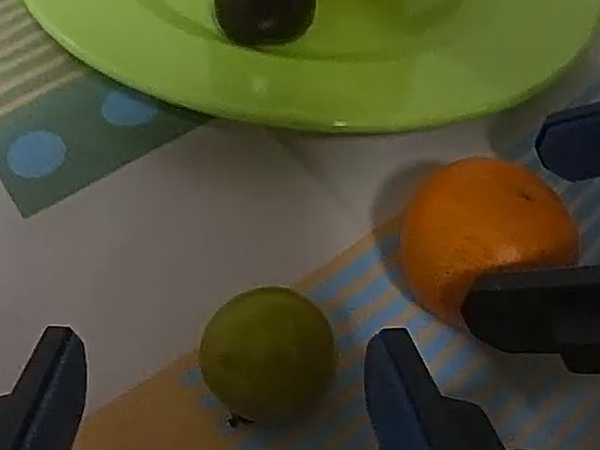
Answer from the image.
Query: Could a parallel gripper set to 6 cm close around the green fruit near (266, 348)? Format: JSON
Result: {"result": true}
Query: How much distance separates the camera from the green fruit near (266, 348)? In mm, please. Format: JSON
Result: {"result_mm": 120}
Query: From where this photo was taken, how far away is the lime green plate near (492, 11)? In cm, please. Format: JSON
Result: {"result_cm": 20.4}
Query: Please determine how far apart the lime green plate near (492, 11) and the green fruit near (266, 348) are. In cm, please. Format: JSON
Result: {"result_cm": 14.7}
